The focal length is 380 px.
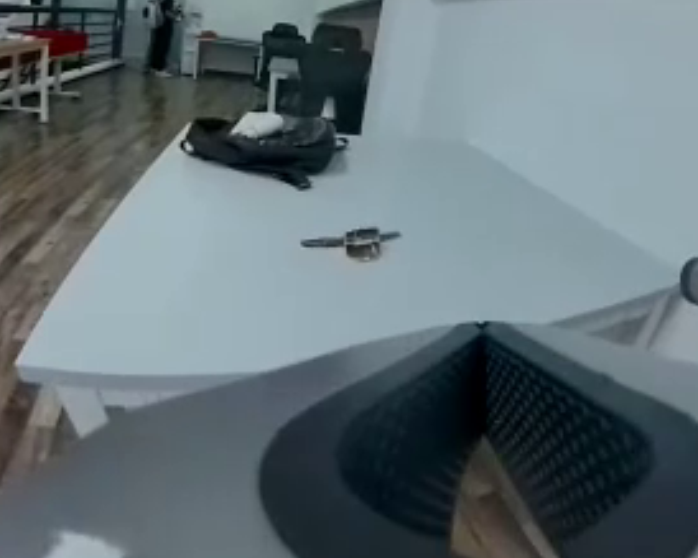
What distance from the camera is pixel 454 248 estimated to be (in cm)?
68.2

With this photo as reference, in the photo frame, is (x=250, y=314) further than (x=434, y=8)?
No

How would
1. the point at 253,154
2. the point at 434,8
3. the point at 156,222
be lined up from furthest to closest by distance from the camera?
the point at 434,8
the point at 253,154
the point at 156,222

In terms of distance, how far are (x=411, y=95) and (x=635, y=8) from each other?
1.370 m

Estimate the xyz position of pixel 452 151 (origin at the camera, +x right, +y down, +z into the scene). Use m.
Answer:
(0.342, -0.429, 1.243)

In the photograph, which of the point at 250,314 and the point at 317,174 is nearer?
the point at 250,314

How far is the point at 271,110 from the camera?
10.164 ft

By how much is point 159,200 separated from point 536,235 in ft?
2.464

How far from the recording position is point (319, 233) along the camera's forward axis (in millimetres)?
703

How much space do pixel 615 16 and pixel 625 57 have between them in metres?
0.119

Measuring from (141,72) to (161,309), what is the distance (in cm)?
644.9

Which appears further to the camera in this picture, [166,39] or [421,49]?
[166,39]

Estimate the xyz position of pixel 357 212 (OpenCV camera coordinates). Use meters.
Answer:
(0.015, -0.130, 0.785)

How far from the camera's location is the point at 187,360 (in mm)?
451

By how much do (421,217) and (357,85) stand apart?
2117mm

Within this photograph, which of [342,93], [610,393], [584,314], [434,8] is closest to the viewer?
[610,393]

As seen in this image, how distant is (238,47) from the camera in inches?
187.51

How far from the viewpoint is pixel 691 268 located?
5.38 inches

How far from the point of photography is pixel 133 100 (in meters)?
4.242

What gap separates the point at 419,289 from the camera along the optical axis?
57.8 centimetres

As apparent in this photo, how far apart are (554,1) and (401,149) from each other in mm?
686

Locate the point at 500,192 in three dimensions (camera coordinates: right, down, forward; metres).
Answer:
(0.391, -0.215, 0.943)

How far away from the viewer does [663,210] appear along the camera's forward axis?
2.056ft
